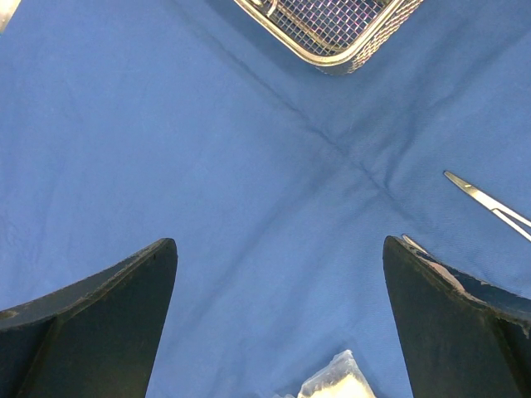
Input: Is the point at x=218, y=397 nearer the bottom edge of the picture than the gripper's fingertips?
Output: yes
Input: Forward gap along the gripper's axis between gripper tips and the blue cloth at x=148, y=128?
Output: 0.196 m
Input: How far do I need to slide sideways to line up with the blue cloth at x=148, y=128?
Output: left by 0.127 m
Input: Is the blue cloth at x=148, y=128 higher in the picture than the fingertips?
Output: yes
